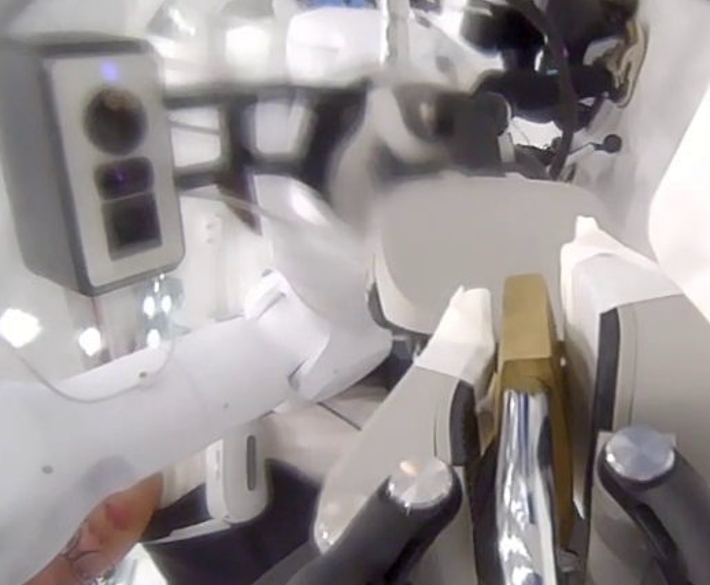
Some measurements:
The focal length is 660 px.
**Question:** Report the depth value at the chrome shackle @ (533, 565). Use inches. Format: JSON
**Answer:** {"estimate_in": 3.5}

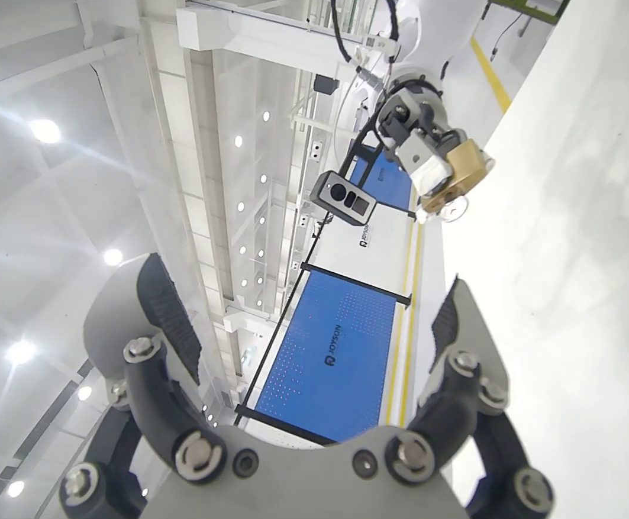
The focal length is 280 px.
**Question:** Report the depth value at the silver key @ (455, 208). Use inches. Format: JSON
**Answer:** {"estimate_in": 7.4}

